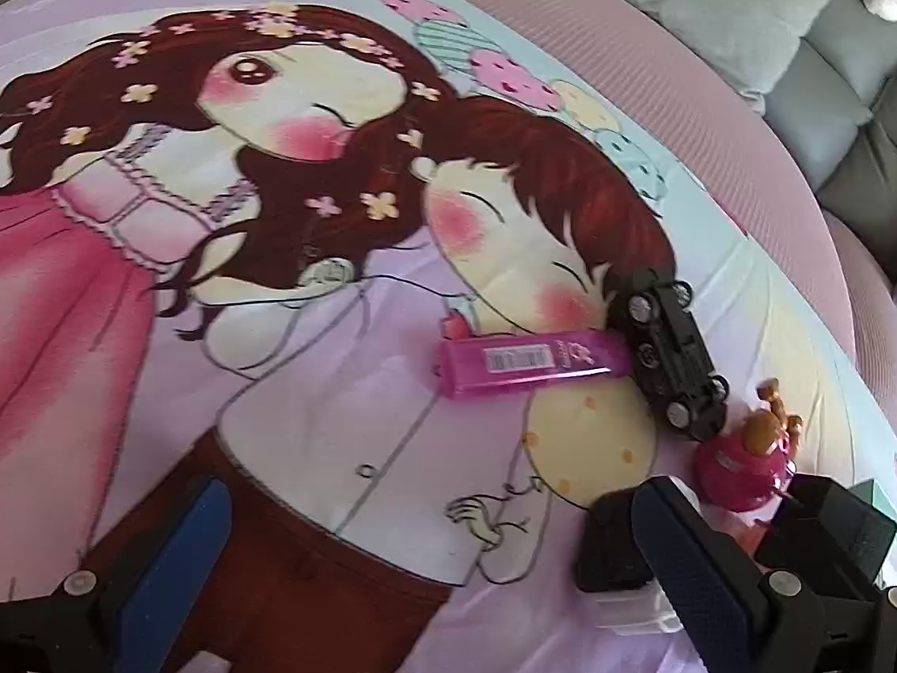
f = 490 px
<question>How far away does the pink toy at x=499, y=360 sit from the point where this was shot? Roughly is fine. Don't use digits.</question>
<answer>Sixteen centimetres</answer>
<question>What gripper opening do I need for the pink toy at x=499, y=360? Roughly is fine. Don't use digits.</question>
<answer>Two centimetres</answer>
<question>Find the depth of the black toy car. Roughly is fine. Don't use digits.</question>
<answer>Seventeen centimetres</answer>
